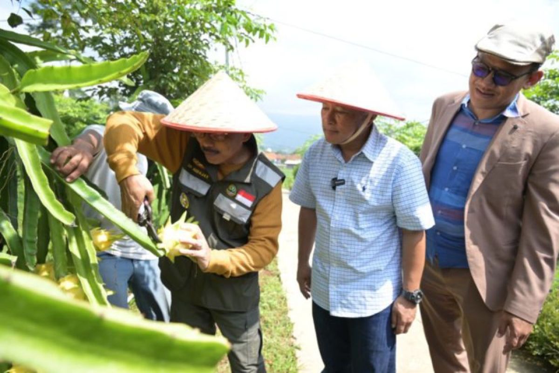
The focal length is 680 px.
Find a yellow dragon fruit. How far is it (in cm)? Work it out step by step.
Location: (173, 236)
Endpoints: (165, 255), (185, 211)
Span in pixels = √((185 - 165)² + (255 - 211)²) = 48 px
True span ≈ 13.7 cm
Distance = focal length · true span / span in pixels = 680 · 13.7 / 48 = 194.1 cm
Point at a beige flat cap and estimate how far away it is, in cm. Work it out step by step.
Location: (518, 42)
Endpoints: (478, 41), (553, 44)
Span in pixels = √((553 - 478)² + (44 - 41)²) = 75 px
True span ≈ 27.1 cm
Distance = focal length · true span / span in pixels = 680 · 27.1 / 75 = 245.7 cm
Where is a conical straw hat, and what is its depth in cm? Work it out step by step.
Location: (219, 110)
Endpoints: (163, 118), (276, 126)
Span in pixels = √((276 - 163)² + (126 - 118)²) = 113 px
True span ≈ 37.8 cm
Distance = focal length · true span / span in pixels = 680 · 37.8 / 113 = 227.5 cm
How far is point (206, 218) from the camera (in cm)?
241.4
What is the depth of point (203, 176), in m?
2.39
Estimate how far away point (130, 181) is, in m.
2.06
